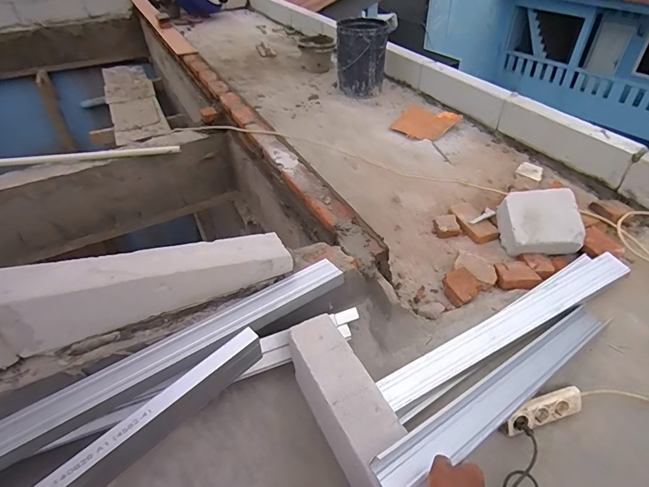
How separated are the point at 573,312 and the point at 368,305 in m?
0.54

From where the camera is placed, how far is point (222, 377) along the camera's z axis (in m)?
0.73

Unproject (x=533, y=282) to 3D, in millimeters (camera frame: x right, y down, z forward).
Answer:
(611, 111, 1126)

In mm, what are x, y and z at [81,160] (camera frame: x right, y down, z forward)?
(-1093, -378, 1773)

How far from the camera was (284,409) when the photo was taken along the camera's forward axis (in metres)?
0.89

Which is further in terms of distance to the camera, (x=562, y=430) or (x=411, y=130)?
(x=411, y=130)

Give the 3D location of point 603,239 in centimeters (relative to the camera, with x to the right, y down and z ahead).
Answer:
(89.2, -1.5, 122.3)

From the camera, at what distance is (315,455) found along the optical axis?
2.665 feet

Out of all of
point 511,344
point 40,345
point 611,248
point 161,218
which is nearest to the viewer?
point 40,345

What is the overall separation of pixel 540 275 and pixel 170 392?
1.03m

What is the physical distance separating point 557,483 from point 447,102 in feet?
6.12

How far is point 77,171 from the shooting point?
178.0 centimetres

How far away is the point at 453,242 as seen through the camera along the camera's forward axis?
1291 mm

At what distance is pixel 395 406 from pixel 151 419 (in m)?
0.48

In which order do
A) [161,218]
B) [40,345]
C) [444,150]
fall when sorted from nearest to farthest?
[40,345] < [444,150] < [161,218]

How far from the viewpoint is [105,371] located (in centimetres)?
74.5

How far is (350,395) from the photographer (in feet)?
2.38

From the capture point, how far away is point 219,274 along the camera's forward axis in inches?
34.05

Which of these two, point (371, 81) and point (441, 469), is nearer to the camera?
point (441, 469)

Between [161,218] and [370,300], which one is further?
[161,218]

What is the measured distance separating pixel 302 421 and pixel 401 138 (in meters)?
1.40

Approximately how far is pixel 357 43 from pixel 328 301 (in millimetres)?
1534

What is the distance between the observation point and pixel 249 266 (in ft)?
2.91
